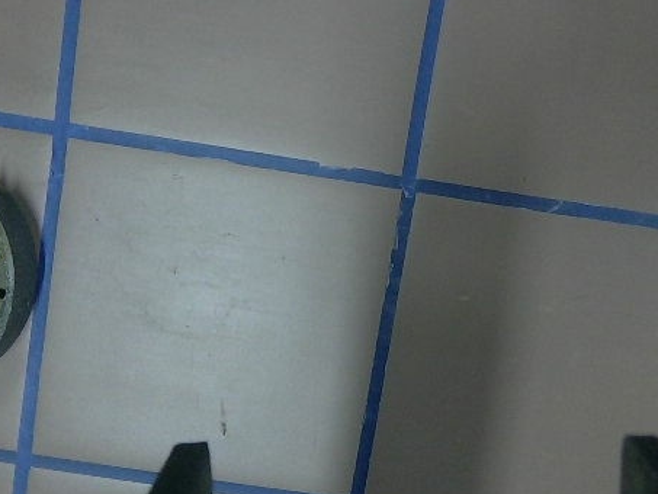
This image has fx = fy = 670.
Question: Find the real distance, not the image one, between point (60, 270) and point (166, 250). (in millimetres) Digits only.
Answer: 75

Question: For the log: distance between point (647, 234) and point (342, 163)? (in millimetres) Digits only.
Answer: 220

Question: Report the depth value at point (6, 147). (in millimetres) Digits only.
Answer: 463

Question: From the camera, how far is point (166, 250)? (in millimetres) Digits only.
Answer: 472

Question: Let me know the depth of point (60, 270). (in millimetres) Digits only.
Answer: 477

